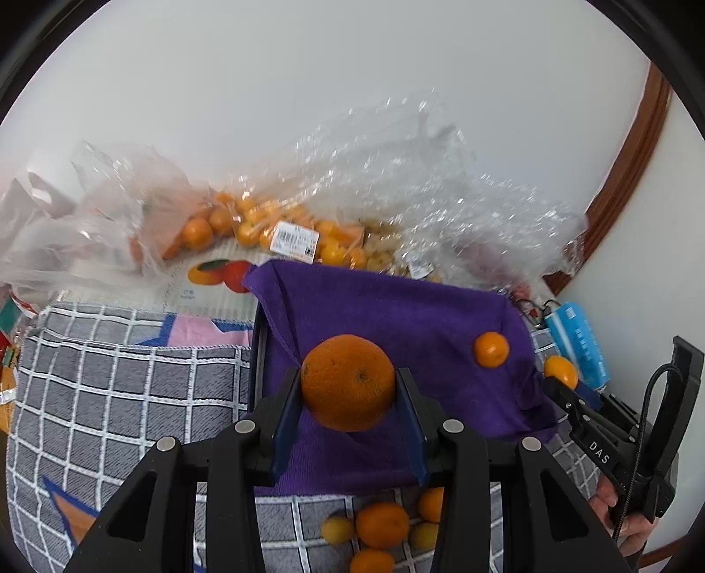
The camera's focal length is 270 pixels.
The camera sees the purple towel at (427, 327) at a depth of 30.5 centimetres.
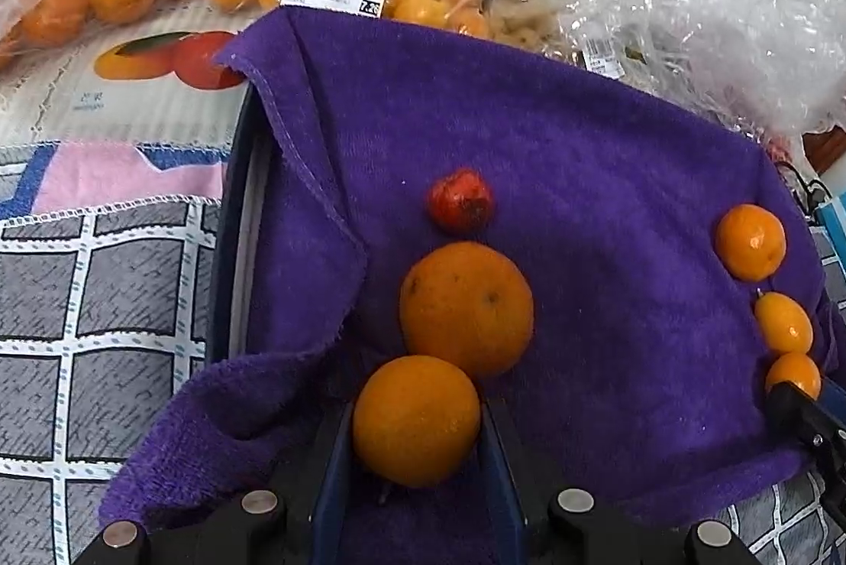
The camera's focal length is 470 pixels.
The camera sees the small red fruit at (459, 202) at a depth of 16.0 centimetres.
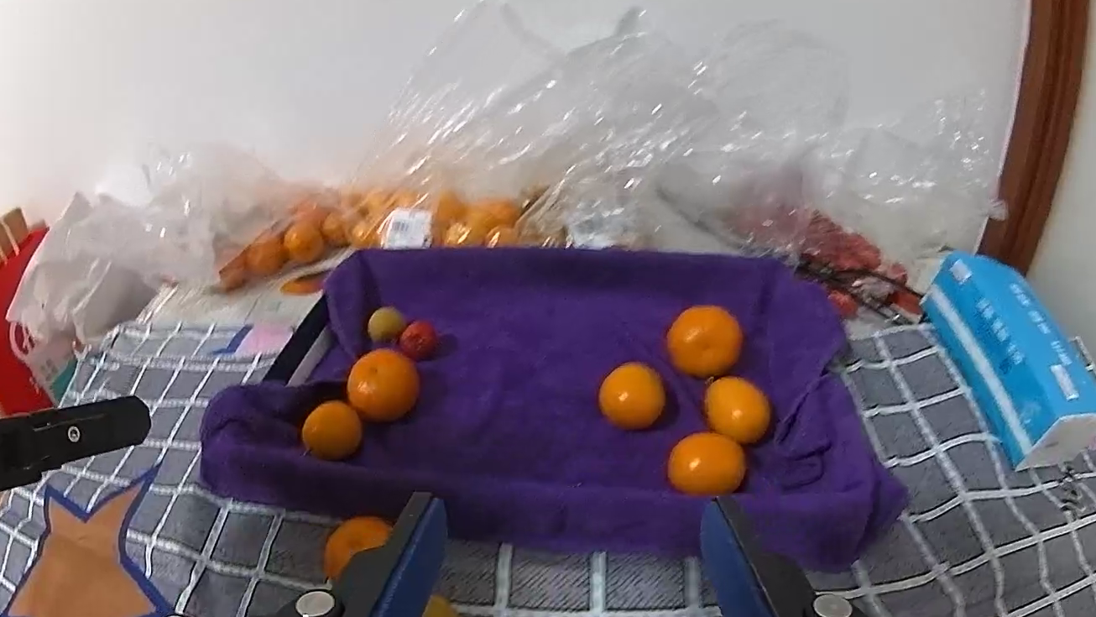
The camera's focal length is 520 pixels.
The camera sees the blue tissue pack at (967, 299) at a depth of 27.6 centimetres.
